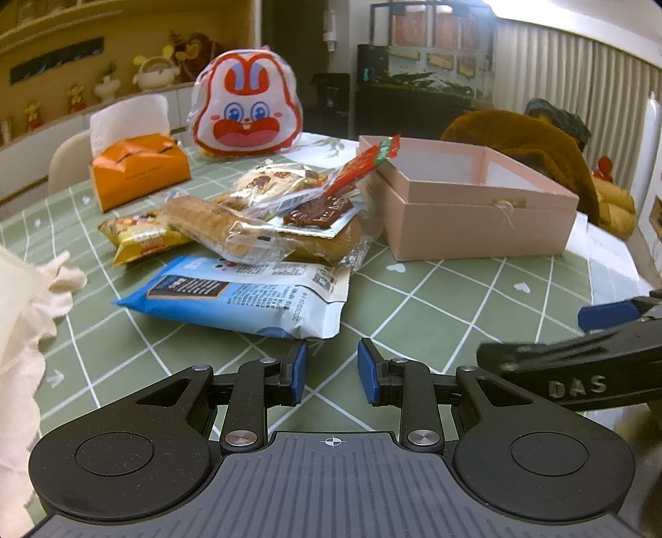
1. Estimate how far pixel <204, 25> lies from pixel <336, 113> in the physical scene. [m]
1.309 m
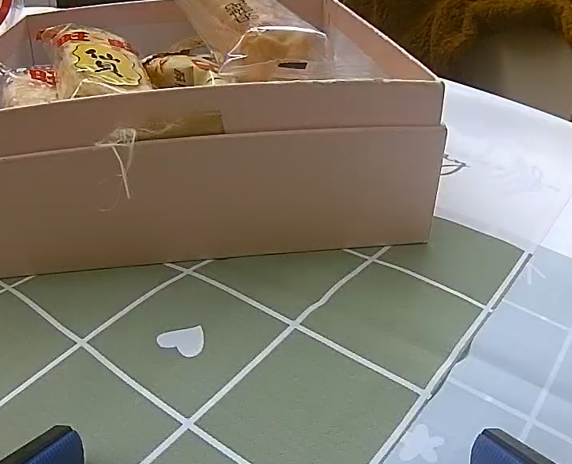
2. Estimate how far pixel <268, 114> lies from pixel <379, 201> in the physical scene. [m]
0.055 m
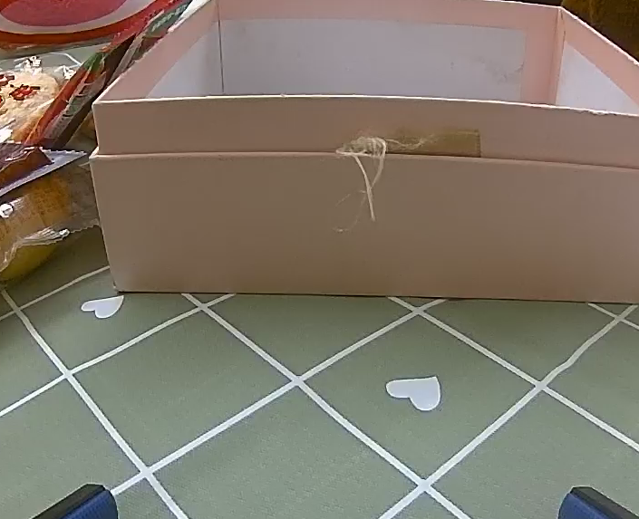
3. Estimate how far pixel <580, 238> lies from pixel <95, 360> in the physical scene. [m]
0.159 m
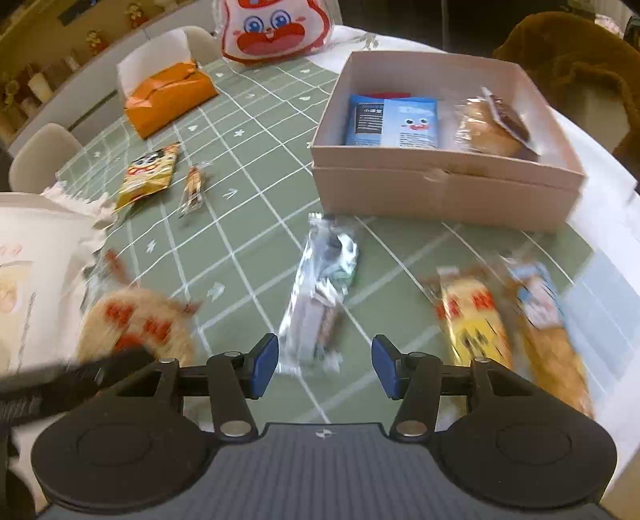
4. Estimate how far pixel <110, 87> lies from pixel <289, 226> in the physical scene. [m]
1.290 m
